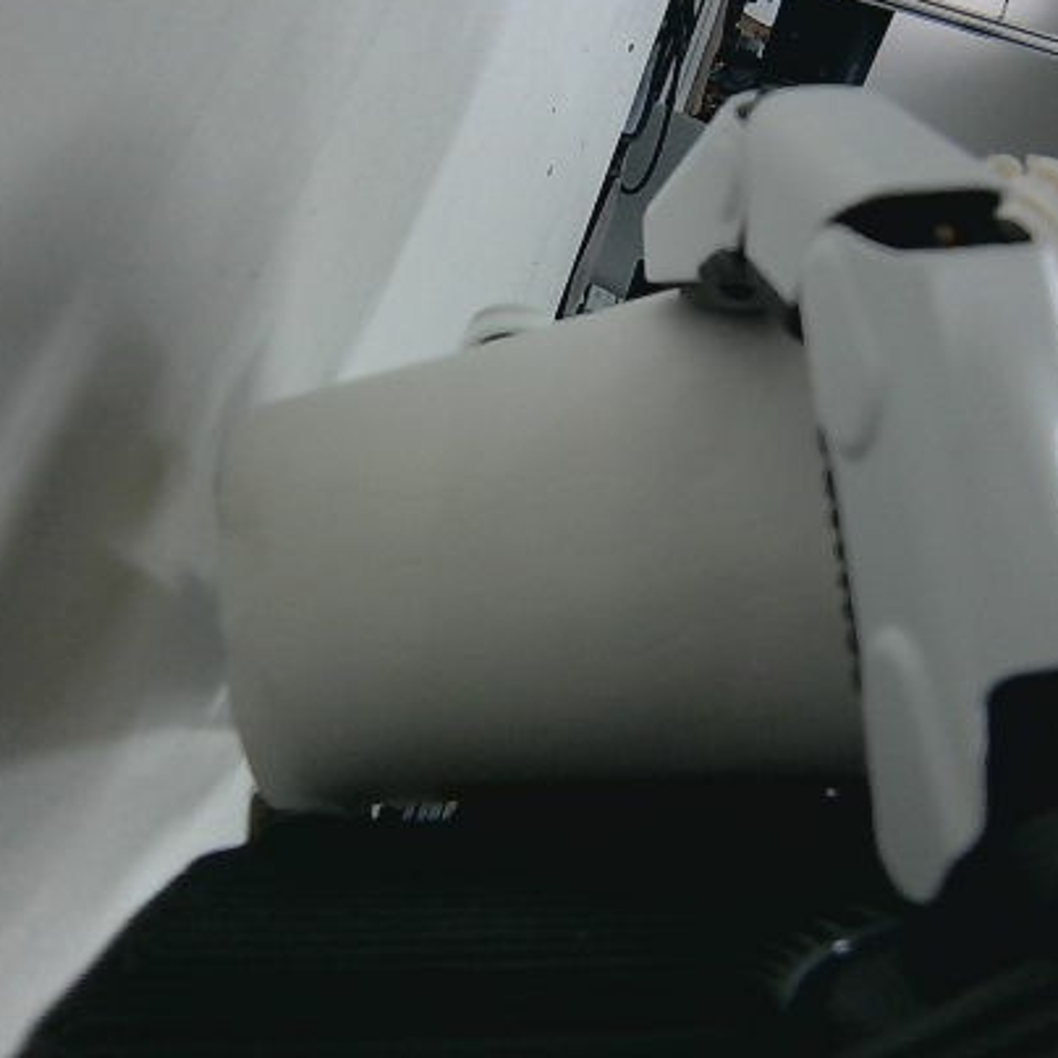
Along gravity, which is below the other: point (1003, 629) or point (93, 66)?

point (93, 66)

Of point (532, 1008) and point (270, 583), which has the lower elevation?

point (270, 583)

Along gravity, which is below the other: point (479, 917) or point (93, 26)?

point (93, 26)

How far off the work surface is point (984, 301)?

approximately 89 mm

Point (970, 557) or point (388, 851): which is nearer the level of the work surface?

point (388, 851)

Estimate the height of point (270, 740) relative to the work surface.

approximately 44 mm

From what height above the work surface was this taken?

approximately 72 mm

